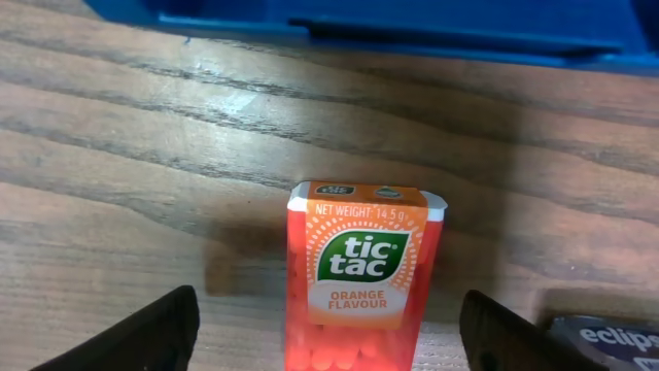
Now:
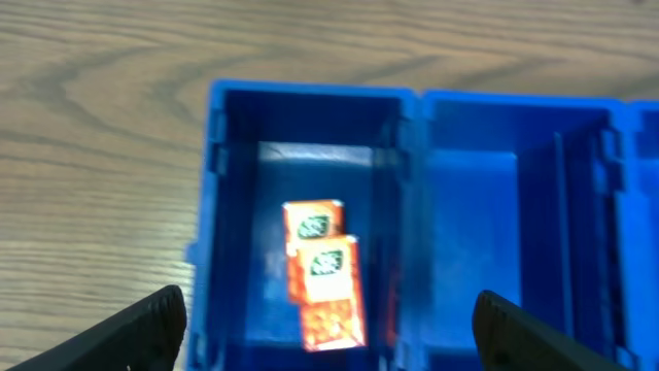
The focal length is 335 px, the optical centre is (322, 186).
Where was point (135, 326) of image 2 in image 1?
on the gripper
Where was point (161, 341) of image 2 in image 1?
on the gripper
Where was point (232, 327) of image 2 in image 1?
out of view
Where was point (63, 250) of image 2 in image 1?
out of view
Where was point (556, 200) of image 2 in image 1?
out of view
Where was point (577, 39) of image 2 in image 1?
out of view
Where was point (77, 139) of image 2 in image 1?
out of view
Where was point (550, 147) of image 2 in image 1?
out of view
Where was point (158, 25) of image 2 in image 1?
out of view
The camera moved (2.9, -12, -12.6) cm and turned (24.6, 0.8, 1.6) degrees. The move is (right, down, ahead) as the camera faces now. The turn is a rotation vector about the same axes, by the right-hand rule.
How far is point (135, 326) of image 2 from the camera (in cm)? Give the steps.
Match in image 1: it moves with the camera, so can't triangulate
Estimated depth ≈ 7.8 cm
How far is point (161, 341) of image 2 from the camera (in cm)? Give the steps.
Match in image 1: it moves with the camera, so can't triangulate
Estimated depth ≈ 8.8 cm
